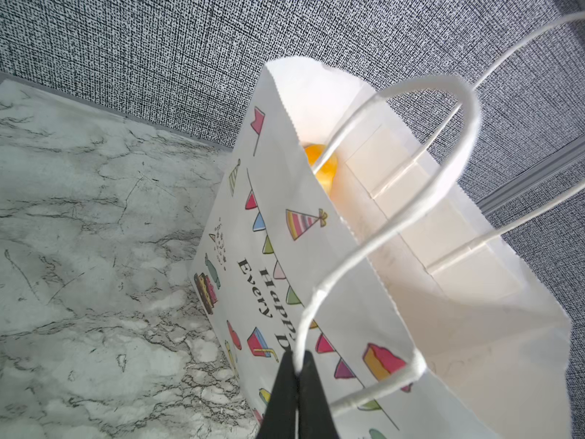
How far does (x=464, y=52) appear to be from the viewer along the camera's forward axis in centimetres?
42.8

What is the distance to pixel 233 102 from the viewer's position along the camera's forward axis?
44.0 centimetres

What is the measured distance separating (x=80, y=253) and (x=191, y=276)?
117mm

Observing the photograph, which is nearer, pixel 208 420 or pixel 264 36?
pixel 208 420

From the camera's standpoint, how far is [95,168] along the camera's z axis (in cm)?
32.8

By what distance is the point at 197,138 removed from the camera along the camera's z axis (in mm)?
448

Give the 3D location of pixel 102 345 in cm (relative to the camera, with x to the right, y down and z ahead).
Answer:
(-18.7, 11.5, 23.8)

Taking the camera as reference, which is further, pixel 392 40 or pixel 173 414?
pixel 392 40

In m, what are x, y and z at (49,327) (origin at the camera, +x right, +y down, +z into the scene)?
(-0.226, 0.094, 0.227)

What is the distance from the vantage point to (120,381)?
0.759 ft

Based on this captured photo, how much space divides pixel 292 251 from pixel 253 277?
56mm

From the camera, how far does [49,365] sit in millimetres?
215

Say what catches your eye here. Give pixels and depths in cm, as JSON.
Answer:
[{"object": "paper bag", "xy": [276, 228], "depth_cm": 12.2}]

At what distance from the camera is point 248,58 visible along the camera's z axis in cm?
39.3

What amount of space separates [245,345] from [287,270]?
124 mm

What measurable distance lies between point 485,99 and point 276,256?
23.98 inches

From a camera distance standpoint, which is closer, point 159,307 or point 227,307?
point 227,307

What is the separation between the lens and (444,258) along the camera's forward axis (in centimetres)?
19.1
